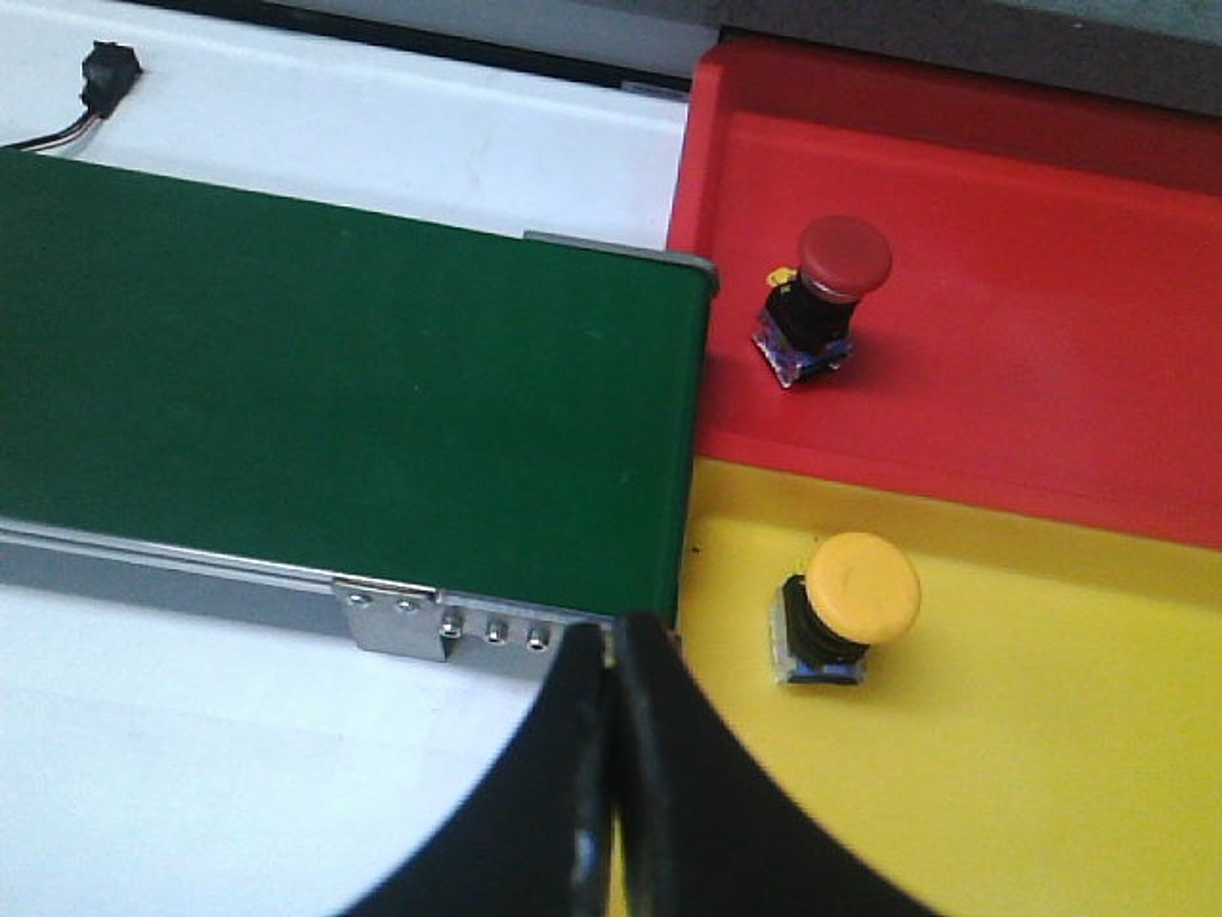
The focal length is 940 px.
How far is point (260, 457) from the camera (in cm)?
31.9
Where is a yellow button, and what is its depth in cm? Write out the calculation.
Location: (858, 587)
Endpoints: (808, 589), (919, 589)
Size in pixels = 919 − 808 = 111 px
Real size ≈ 3.6 cm
Depth = focal length × real size ÷ size in pixels = 940 × 3.6 ÷ 111 = 30.5 cm
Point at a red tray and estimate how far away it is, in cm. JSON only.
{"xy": [1070, 383], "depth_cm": 44.4}
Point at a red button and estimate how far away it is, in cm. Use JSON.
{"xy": [839, 260], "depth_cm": 37.0}
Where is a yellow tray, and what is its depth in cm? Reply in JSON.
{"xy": [1070, 765], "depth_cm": 35.7}
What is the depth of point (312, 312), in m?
0.349
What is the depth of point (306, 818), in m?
0.330
